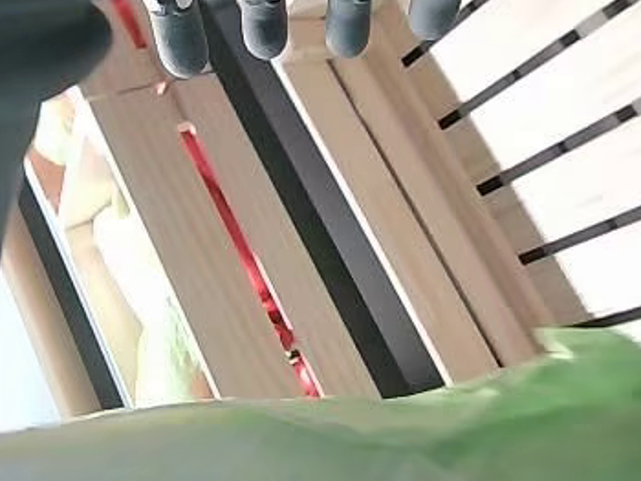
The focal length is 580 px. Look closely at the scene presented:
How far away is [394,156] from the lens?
55.5 cm

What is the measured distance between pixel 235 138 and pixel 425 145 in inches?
7.45

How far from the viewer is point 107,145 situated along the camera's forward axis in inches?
19.15

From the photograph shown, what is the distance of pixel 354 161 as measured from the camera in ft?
1.732

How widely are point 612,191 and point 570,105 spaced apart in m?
0.083

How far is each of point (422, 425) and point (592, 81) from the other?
46.4cm

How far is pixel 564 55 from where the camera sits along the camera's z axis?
1.639ft

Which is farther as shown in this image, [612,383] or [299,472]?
[612,383]

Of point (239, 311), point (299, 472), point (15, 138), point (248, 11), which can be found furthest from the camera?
point (239, 311)

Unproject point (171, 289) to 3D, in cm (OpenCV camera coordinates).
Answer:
(-12.0, 3.9, 46.7)

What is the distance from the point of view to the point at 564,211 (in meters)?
0.541

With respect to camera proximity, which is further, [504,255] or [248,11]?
[504,255]

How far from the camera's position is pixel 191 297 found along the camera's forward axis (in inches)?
18.48

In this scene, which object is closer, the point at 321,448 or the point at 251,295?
the point at 321,448

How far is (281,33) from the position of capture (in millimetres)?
178

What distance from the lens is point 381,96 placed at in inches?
22.62

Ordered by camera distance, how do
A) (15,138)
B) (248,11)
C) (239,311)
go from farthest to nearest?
1. (239,311)
2. (248,11)
3. (15,138)

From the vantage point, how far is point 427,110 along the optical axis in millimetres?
592

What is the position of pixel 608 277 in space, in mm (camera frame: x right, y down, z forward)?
(257, 32, 534)

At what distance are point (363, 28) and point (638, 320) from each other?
0.458m

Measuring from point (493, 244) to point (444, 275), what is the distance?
0.252 feet

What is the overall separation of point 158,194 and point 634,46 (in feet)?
1.336

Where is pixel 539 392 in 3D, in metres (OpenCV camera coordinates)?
(0.063, 0.044, 0.176)
